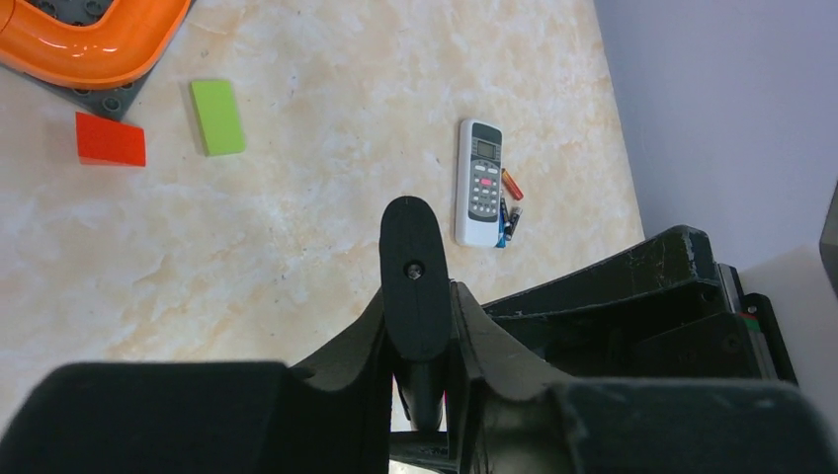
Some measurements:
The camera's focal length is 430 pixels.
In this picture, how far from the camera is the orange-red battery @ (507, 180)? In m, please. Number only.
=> 0.491
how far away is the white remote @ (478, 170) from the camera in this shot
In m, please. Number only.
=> 0.449
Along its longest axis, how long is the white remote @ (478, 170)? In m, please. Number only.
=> 0.131
